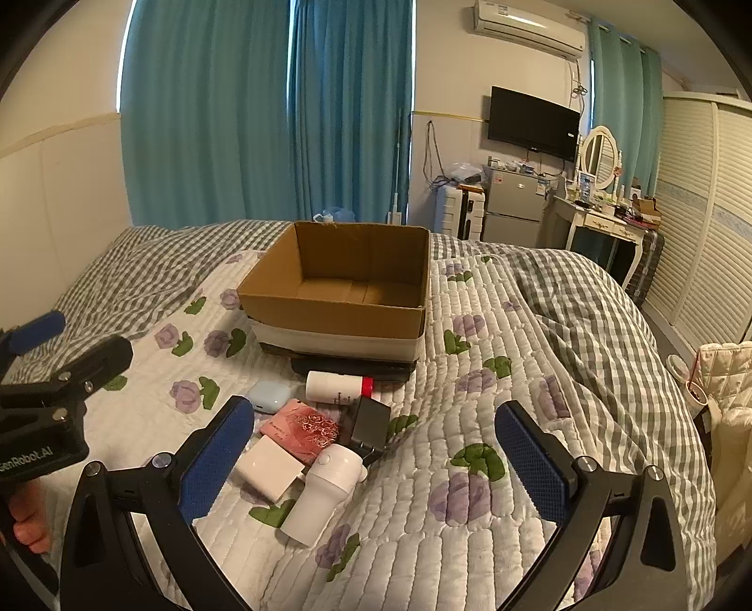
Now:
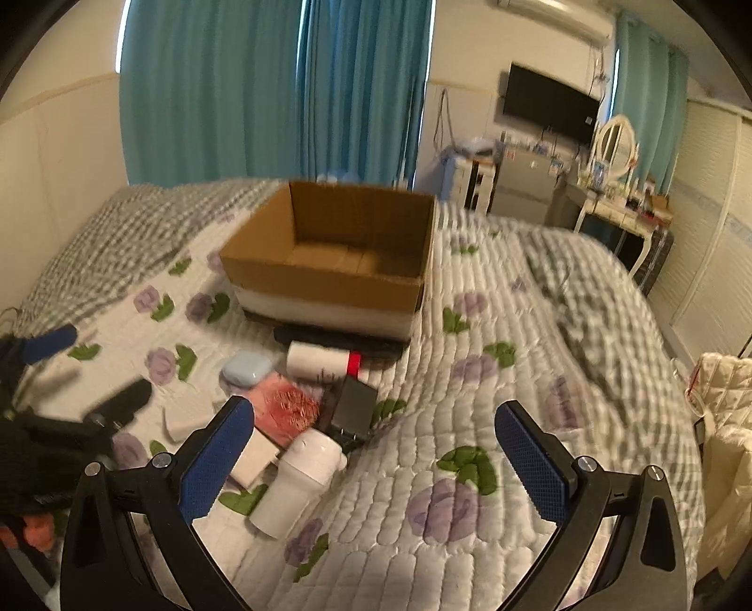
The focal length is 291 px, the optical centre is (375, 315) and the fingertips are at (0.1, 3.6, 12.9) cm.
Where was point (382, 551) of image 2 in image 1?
[410, 538]
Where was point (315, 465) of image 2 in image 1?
[338, 476]
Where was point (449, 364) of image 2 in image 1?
[453, 381]
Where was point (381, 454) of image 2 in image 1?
[399, 461]
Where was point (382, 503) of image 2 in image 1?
[405, 500]
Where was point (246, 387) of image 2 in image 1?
[269, 413]
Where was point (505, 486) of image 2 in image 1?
[511, 472]
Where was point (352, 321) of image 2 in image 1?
[361, 349]
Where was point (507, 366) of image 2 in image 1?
[505, 376]
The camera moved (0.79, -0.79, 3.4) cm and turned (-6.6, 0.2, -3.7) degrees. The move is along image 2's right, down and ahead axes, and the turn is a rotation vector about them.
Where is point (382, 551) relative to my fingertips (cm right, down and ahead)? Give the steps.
Match in image 1: (410, 538)
Lens distortion: too large to triangulate
Depth by eye ≈ 12.5 cm
Right of the camera ≈ 0.4 cm
Down from the camera ≈ 13.4 cm
Offset = (right, down, depth) - fingertips = (0.4, 13.4, 12.5) - (0.1, 3.6, 12.9) = (0.3, 9.8, -0.4) cm
Between the fingers? no
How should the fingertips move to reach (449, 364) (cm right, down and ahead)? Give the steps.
Match in image 1: (453, 381)
Lens distortion: too large to triangulate
Depth by eye ≈ 28.0 cm
Right of the camera ≈ 7.3 cm
Down from the camera ≈ 4.9 cm
Offset = (right, down, depth) - fingertips = (7.3, 4.9, 28.0) - (0.1, 3.6, 12.9) = (7.2, 1.3, 15.1) cm
Between the fingers? no
